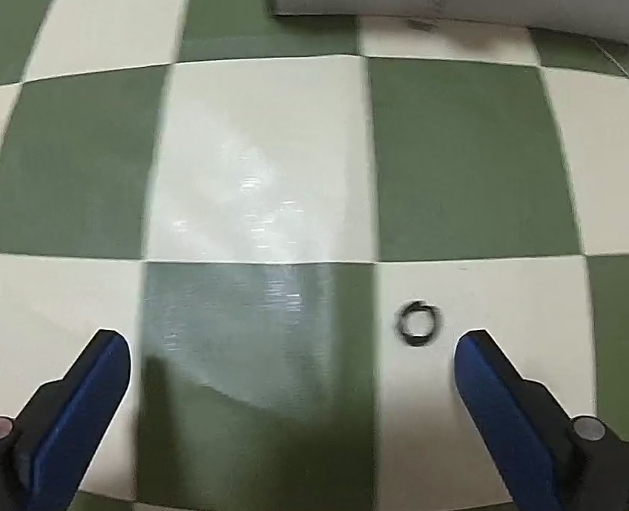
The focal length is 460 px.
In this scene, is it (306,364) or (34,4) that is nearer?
(306,364)

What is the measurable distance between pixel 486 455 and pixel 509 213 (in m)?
0.08

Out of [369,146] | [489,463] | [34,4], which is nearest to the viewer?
[489,463]

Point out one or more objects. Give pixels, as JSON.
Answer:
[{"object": "small dark ring", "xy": [419, 320]}]

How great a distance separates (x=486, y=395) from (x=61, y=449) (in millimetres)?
89

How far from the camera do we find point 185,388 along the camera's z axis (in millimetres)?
133

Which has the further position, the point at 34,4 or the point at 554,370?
the point at 34,4

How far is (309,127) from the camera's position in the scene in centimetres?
15.5

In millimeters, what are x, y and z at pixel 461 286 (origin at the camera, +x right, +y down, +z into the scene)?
(47, 11, 141)

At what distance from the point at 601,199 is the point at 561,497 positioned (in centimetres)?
12.6

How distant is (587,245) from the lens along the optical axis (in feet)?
0.47

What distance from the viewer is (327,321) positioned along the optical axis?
0.454 feet

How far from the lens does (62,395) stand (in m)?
0.08

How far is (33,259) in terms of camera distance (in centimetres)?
14.3

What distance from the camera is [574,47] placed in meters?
0.17

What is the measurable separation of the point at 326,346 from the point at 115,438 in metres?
0.07

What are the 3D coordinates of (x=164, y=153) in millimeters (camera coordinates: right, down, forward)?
(-53, -36, 153)

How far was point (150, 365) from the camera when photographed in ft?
0.44
